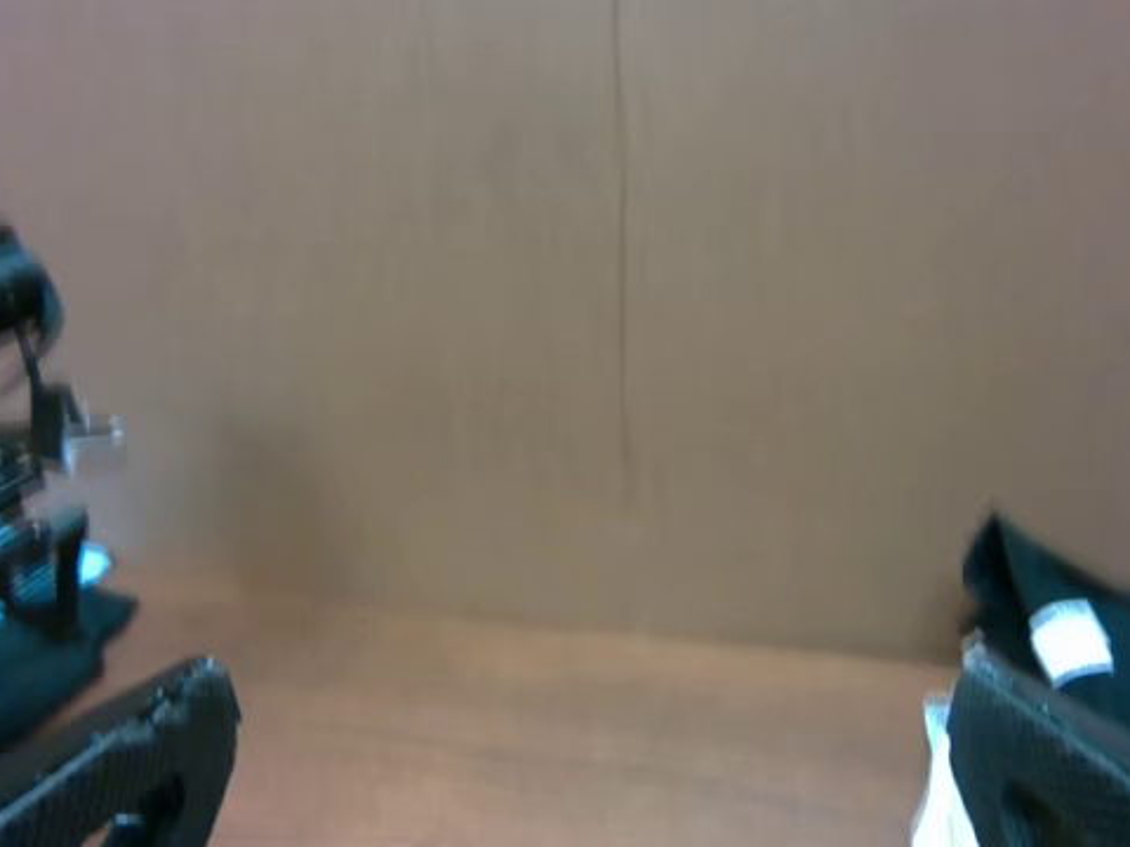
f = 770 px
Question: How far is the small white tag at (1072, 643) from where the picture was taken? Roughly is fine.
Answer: 15 inches

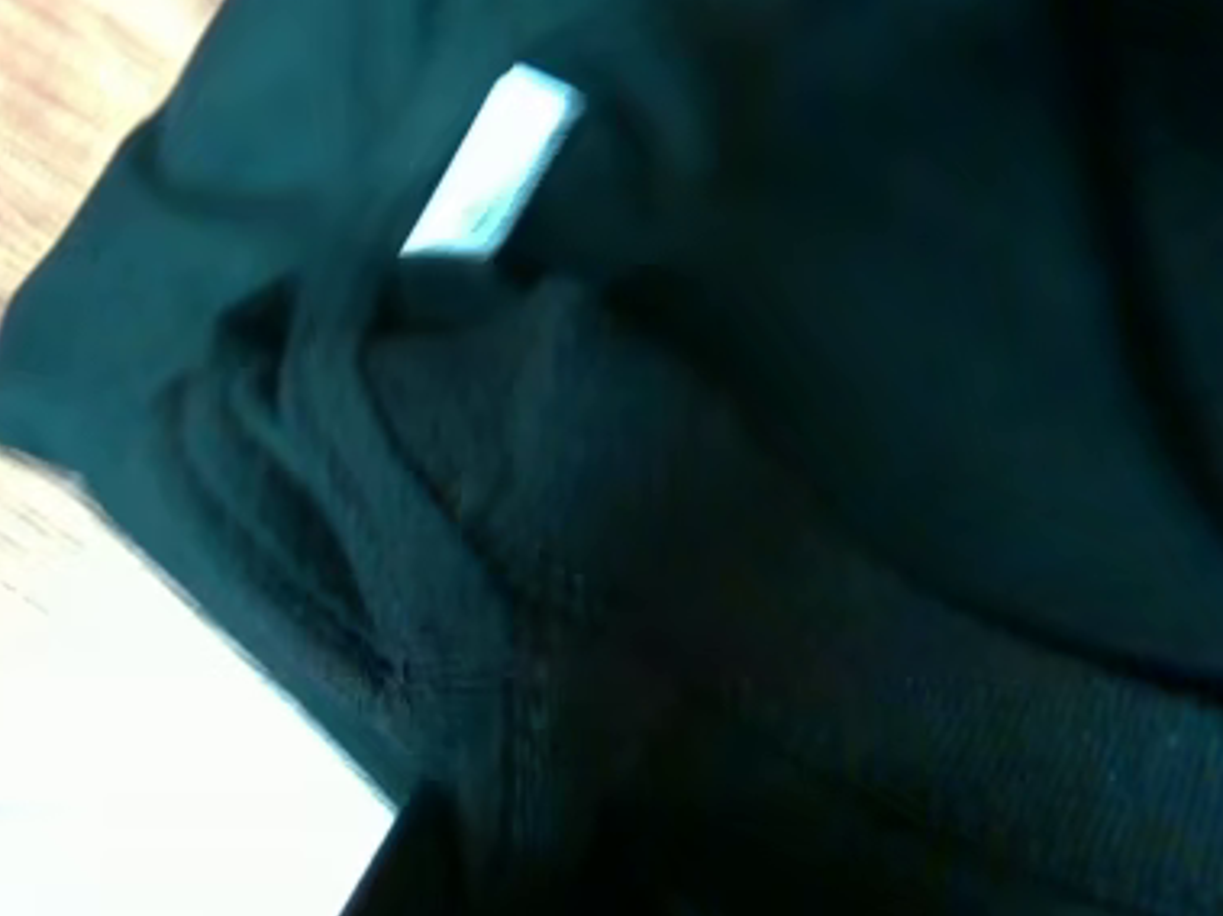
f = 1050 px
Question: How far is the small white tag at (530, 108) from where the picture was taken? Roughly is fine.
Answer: 6 inches

